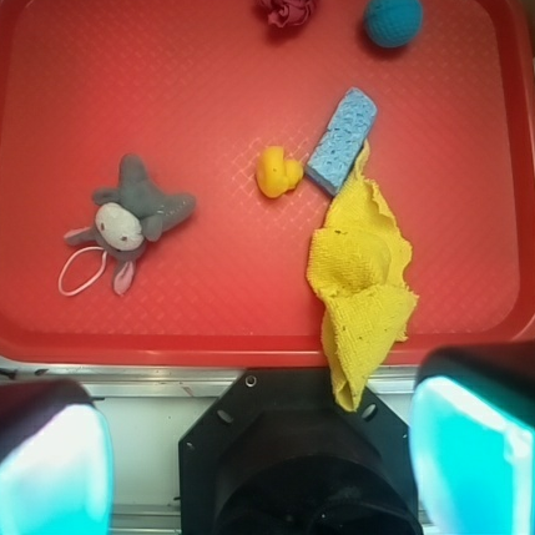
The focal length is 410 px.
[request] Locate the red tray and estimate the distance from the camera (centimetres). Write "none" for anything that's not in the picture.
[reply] 8,312, 27.7 centimetres
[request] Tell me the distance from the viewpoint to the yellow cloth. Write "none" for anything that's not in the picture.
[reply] 25.5 centimetres
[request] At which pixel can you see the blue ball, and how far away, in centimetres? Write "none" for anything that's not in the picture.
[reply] 393,16, 26.9 centimetres
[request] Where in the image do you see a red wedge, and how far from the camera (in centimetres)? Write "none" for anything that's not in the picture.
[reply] none
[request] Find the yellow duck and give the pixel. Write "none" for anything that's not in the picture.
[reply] 277,172
